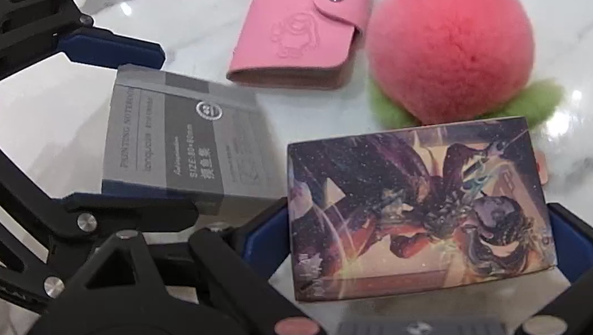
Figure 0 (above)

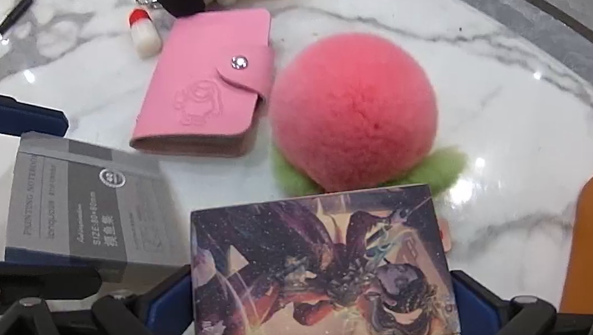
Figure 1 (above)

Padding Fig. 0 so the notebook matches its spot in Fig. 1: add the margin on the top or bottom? top
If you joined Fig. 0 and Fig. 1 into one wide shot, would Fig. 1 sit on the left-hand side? no
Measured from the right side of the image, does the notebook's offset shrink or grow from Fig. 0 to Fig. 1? grow
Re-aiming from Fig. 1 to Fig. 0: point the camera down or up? down
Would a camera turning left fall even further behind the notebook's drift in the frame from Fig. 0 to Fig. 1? no
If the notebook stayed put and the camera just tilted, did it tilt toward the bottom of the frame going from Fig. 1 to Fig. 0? yes
